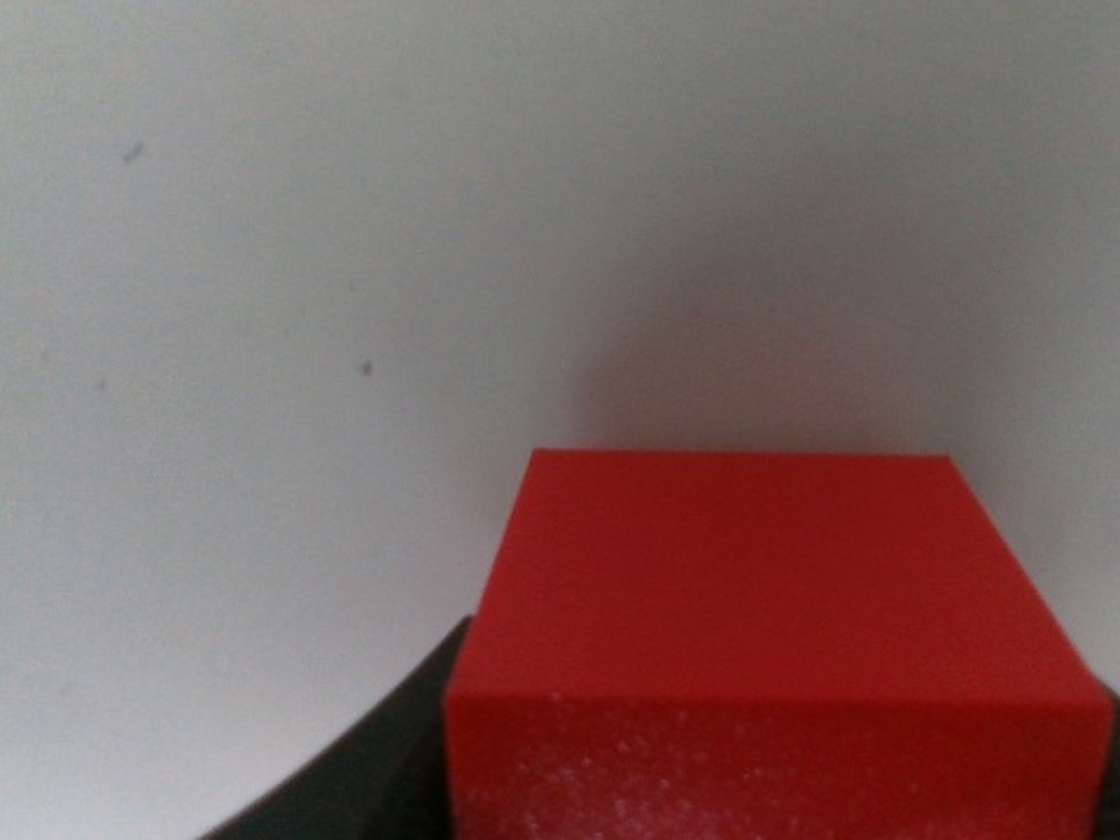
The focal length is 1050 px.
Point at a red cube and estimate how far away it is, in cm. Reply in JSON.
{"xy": [773, 631], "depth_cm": 9.5}
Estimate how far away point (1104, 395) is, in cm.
14.0
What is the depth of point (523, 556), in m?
0.107
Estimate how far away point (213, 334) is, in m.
0.137
